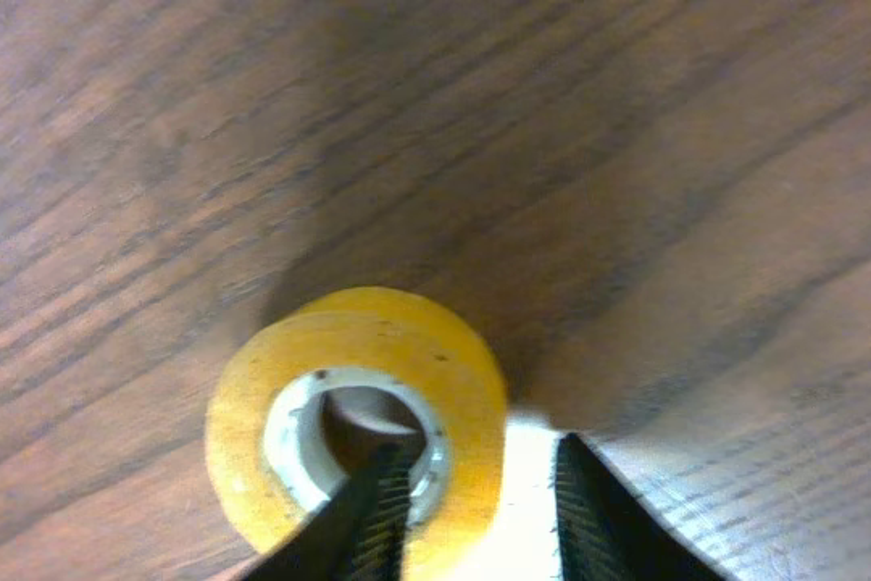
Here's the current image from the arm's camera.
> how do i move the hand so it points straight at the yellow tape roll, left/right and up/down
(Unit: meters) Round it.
Correction is 0.02 m to the left and 0.03 m up.
